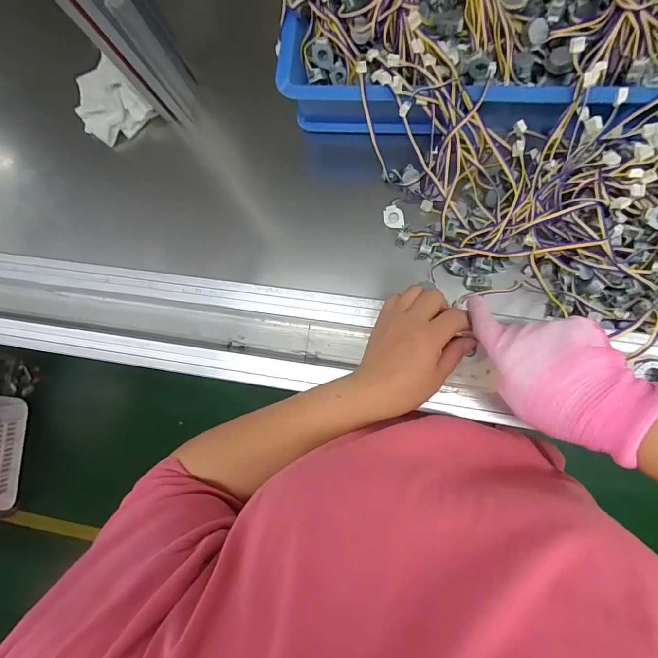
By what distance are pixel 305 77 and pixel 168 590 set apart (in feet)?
1.703

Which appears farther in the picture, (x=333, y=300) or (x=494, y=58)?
(x=494, y=58)

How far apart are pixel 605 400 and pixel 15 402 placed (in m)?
1.717

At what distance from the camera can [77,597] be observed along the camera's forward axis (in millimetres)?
189

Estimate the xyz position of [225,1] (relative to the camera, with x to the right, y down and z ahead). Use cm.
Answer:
(-14.6, -46.1, 54.3)

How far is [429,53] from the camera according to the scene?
0.417 meters

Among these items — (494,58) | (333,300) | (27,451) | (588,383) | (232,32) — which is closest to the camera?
(588,383)

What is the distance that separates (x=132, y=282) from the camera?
1.368 ft

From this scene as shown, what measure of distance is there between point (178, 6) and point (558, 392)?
62.8cm

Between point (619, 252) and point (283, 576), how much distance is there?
1.505 feet

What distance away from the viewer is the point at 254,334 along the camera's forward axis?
51.6 cm

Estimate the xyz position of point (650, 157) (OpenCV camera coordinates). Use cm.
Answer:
(32.7, -17.4, 39.1)

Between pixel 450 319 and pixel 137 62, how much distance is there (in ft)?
1.504

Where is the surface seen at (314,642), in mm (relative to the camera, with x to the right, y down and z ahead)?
(-6, 133, 164)

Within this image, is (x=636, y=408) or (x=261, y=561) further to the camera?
(x=636, y=408)

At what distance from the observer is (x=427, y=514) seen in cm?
22.0

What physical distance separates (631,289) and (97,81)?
744 mm

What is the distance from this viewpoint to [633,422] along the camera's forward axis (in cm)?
22.9

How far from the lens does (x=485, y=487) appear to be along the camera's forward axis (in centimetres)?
25.6

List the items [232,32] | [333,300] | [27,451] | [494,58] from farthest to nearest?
[27,451]
[232,32]
[494,58]
[333,300]

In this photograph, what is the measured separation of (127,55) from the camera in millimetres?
435

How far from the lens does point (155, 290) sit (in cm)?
41.8

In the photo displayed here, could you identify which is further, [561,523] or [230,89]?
[230,89]
